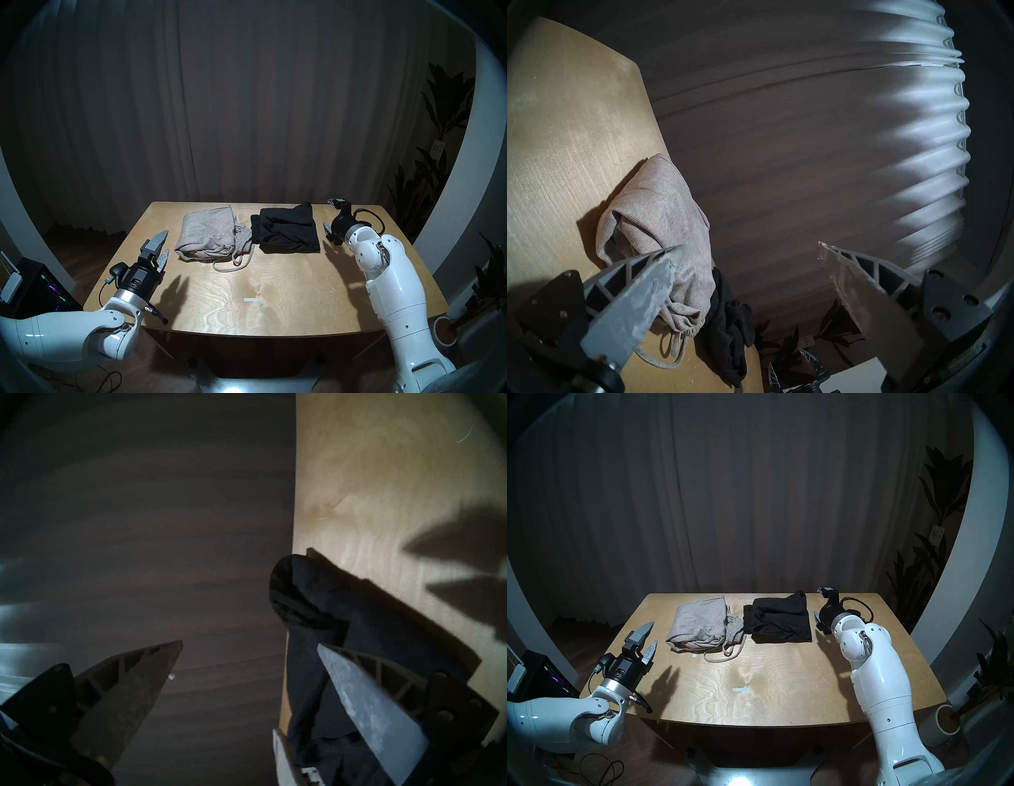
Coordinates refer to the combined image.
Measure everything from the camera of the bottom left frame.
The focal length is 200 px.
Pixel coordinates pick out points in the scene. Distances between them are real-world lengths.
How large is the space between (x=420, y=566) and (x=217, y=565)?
77.4 cm

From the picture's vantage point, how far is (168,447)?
0.645 m

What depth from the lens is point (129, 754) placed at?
114.5cm

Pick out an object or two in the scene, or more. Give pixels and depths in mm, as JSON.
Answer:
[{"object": "black pants", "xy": [358, 628], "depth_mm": 174}]

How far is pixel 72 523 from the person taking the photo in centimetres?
65.1

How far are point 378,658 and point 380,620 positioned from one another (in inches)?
3.92

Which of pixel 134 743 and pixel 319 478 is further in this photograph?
pixel 134 743

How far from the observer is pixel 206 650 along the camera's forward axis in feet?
3.287

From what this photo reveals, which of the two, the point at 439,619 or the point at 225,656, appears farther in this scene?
the point at 225,656

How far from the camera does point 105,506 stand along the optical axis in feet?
2.176

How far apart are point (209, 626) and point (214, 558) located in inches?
13.13

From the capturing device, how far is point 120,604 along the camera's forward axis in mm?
817

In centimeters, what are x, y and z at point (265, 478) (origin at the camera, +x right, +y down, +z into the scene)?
(4.7, -44.4, 77.0)

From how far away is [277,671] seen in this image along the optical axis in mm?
1173

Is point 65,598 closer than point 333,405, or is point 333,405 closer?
point 333,405

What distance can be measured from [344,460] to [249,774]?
231.8cm

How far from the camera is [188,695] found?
1.076 m

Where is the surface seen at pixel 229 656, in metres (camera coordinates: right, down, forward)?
(-0.128, 0.357, 1.049)
